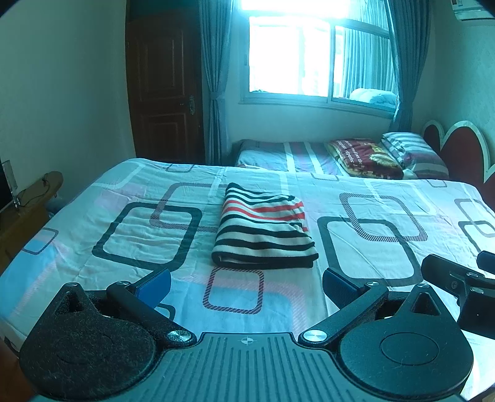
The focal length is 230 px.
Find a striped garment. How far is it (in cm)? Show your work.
Position in the image: (263, 230)
Edges: (219, 223), (314, 244)
Size in the image = sqrt((314 - 219)**2 + (244 - 223)**2) = 97 px
Real size ~ 22.2 cm
Distance = focal length * real size / size in the image = 230 * 22.2 / 97 = 52.6 cm
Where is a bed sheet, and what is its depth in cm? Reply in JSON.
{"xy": [124, 229], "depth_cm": 56.2}
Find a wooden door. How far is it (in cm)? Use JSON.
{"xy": [167, 93], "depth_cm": 198.6}
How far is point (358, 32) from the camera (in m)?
2.325
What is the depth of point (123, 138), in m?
2.166
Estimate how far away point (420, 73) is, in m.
1.520
